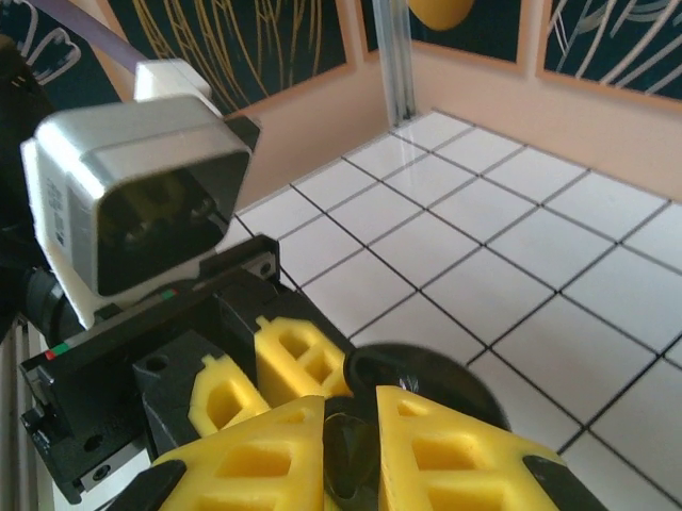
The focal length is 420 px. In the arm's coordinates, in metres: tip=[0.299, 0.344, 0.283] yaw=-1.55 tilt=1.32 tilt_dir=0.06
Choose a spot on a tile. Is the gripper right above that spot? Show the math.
Tile: at (629, 290)
Where the gripper would land: (356, 434)
Gap right in the image ≈ 0.240 m
Gap up in the image ≈ 0.243 m
Image right, in the arm's axes = (cos(yaw), sin(yaw)) = (cos(-1.55), sin(-1.55)) = (0.021, -1.000)
Image up, in the arm's axes = (-sin(yaw), cos(yaw)) = (1.000, 0.021)
Move = gap right × image right + gap up × image up = 0.240 × (0.021, -1.000) + 0.243 × (1.000, 0.021) = (0.248, -0.235) m
Goal = tip + move = (0.299, 0.344) + (0.248, -0.235) = (0.547, 0.109) m
Distance to move = √(0.248² + (-0.235)²) = 0.342 m
Lined up (within 0.02 m)? 0.342 ≥ 0.02, so no
